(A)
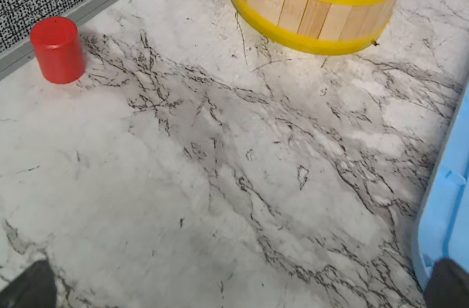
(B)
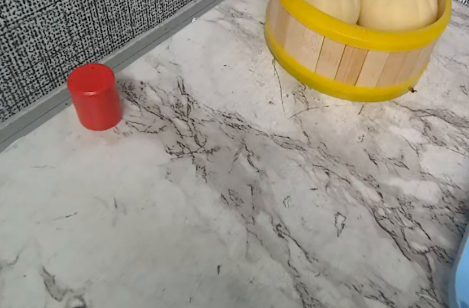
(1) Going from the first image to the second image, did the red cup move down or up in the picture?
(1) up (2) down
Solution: 2
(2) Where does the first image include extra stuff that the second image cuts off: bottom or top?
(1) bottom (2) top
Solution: 1
